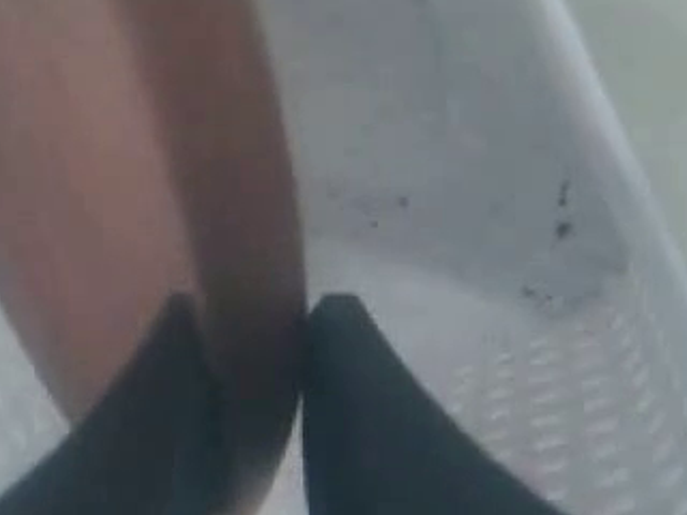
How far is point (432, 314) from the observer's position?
9.44 inches

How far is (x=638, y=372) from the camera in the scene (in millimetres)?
232

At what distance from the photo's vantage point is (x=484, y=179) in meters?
0.227

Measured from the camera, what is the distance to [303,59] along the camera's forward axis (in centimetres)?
22.6

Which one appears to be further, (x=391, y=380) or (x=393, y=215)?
(x=393, y=215)

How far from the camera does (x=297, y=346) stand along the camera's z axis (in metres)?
0.116

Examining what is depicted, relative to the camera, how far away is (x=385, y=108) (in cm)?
22.6

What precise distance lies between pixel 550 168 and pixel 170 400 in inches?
5.77

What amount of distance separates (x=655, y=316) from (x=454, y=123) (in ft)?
0.186

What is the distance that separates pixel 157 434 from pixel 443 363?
162mm

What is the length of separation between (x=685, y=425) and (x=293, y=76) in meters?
0.110

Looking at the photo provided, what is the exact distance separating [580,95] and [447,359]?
0.066m

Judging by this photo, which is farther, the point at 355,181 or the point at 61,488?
the point at 355,181

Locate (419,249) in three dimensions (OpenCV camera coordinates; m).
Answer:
(0.017, -0.002, 0.235)

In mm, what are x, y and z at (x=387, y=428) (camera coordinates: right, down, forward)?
(3, 14, 89)

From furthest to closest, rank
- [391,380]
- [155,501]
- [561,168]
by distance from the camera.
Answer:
[561,168] > [391,380] > [155,501]

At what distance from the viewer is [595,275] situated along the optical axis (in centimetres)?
22.8

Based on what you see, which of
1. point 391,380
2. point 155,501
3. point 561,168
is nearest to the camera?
point 155,501

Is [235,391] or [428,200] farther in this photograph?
[428,200]

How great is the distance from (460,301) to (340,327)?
0.132 m

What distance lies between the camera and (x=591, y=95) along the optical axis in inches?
8.47

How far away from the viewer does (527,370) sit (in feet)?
0.784

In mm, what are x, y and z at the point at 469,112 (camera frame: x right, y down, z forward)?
(26, -30, 223)
